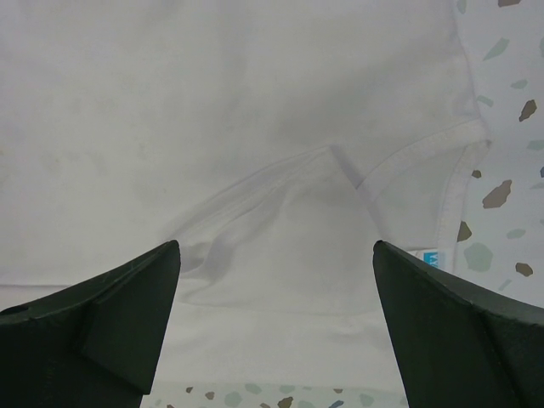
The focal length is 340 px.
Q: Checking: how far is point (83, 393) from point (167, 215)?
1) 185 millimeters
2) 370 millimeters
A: 1
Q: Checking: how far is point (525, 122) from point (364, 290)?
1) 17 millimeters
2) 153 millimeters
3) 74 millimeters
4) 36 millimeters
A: 2
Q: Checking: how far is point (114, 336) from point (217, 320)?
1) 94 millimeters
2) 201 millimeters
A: 2
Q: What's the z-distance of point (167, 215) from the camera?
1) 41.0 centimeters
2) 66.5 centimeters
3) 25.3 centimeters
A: 3
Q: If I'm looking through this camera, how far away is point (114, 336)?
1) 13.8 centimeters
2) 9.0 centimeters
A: 2
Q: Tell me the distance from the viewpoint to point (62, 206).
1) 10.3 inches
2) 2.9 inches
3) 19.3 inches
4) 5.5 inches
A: 1
